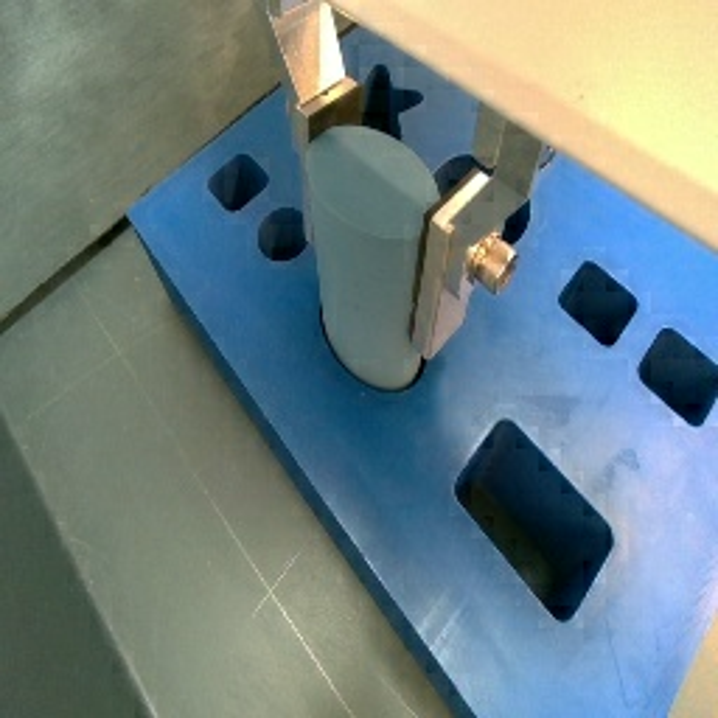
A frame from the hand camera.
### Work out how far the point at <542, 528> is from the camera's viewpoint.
16.1 centimetres.

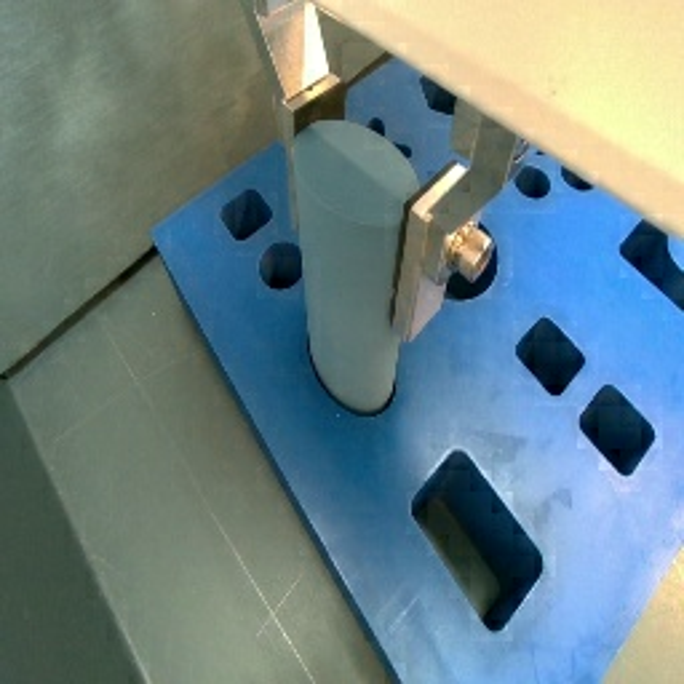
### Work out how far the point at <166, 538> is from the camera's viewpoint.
20.1 centimetres.

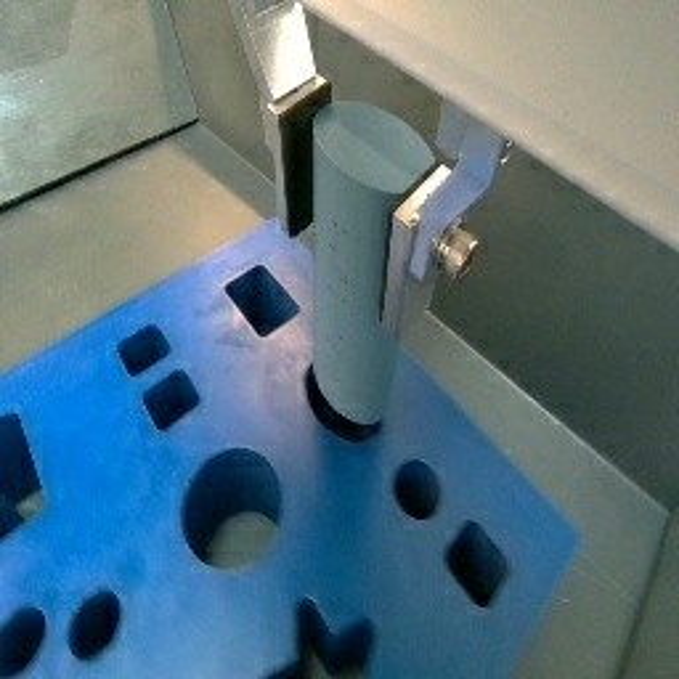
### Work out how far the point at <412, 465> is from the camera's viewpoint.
19.7 centimetres.

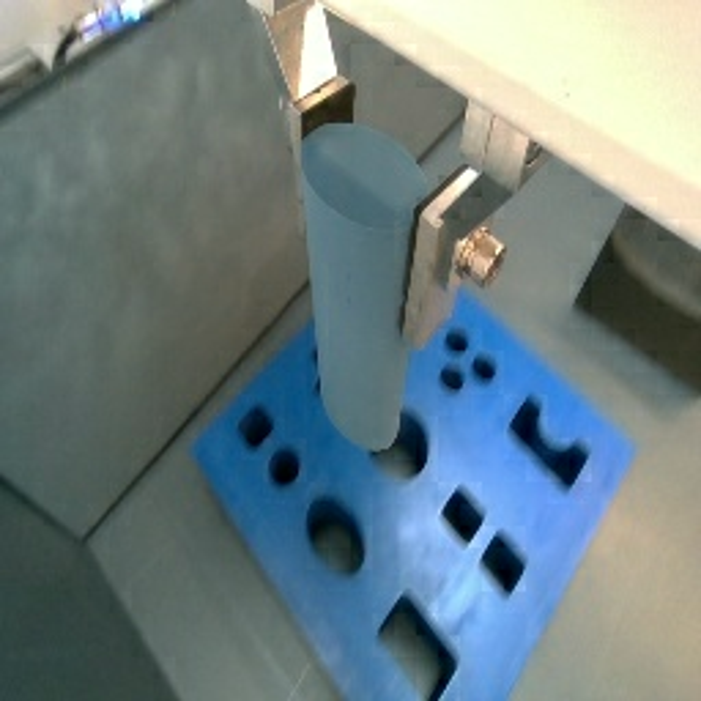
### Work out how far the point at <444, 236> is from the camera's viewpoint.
10.6 centimetres.

